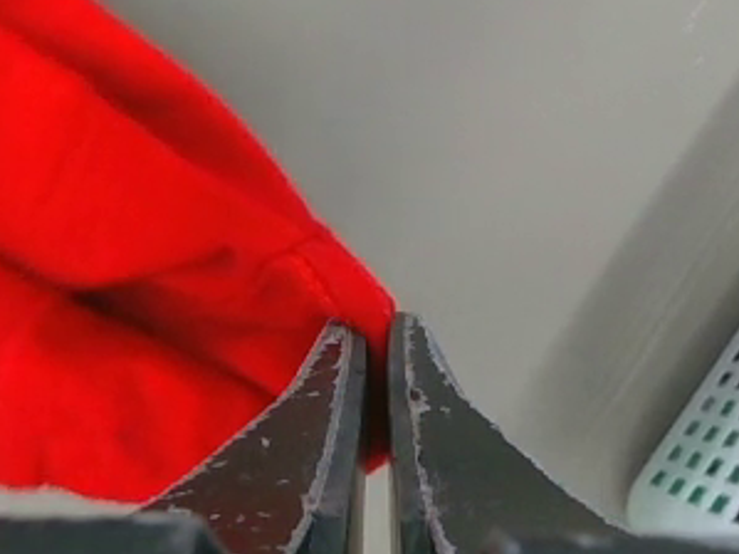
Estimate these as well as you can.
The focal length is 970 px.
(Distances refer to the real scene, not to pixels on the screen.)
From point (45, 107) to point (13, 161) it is 14mm.
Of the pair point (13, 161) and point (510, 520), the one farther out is point (13, 161).
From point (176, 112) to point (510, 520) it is 167mm.
